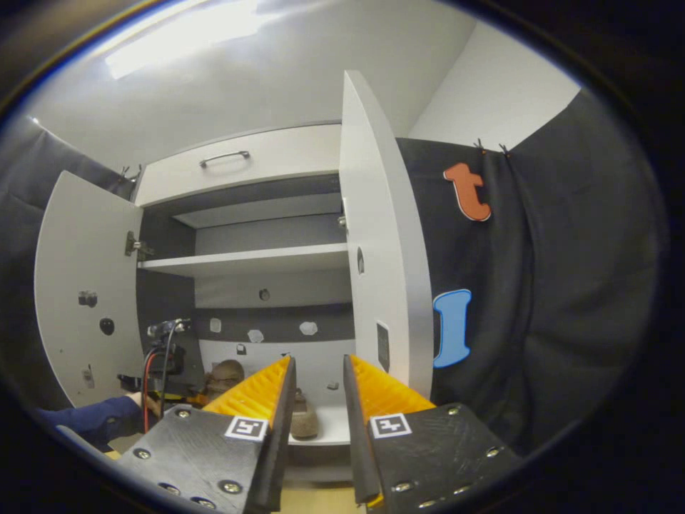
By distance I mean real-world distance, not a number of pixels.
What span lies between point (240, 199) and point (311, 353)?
48.9cm

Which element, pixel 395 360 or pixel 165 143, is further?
pixel 165 143

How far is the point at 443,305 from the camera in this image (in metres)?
0.679

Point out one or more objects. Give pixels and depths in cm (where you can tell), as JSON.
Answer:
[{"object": "sleeve", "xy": [95, 417]}, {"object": "shoe cabinet", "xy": [245, 207], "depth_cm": 52.1}]

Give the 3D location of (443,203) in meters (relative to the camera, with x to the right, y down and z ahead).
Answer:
(0.355, -0.211, 0.727)

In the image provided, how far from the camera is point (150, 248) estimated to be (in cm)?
40.1

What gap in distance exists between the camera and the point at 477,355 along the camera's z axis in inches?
25.38

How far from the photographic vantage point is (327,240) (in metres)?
0.652

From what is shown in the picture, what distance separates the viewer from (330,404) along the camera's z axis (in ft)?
1.790

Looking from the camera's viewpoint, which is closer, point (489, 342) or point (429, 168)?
point (489, 342)

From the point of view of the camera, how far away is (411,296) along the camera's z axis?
10.8 centimetres

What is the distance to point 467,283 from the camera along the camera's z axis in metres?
0.685

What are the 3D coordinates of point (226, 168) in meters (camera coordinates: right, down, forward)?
(-0.231, -0.209, 0.392)

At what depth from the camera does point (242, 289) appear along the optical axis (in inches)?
24.26

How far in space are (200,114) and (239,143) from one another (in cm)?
140.2

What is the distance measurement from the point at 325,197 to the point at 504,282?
0.681m

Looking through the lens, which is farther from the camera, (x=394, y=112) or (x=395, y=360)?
(x=394, y=112)

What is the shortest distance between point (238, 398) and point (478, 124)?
1603 mm
